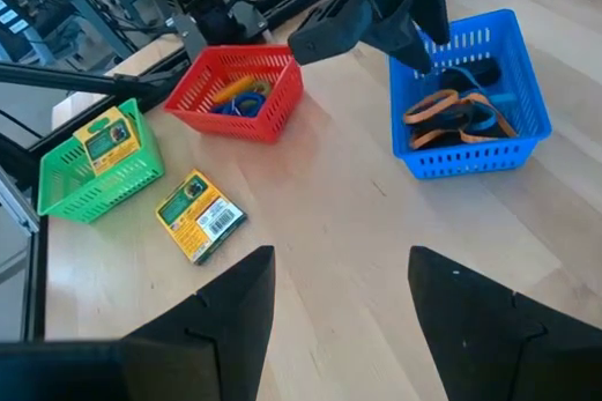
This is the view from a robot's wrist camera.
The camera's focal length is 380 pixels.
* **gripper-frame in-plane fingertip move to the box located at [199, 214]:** left: 13.4 centimeters, down: 10.4 centimeters
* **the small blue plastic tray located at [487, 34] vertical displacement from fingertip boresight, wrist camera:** up: 7.8 centimeters
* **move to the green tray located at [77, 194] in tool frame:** left: 28.8 centimeters, down: 9.4 centimeters, forward: 31.8 centimeters
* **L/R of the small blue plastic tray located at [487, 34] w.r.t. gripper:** right
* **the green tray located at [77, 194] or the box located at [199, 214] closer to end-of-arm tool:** the box
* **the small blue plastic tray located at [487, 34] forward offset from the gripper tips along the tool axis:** 29.5 centimeters
